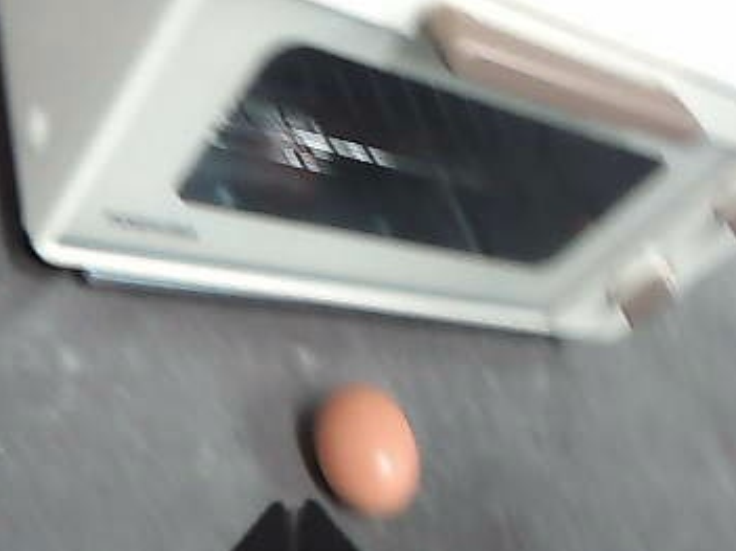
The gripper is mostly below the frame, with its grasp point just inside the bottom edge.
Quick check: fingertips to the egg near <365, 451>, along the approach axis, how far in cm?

The egg near <365, 451> lies ahead of the gripper tips, along the gripper axis, by 25.7 cm.

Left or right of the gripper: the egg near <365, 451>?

To line up with the egg near <365, 451>, the gripper must shift right.

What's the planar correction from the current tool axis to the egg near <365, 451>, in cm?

To line the gripper up with the egg near <365, 451> in its own frame, it should move 2.9 cm to the right and 13.5 cm down.

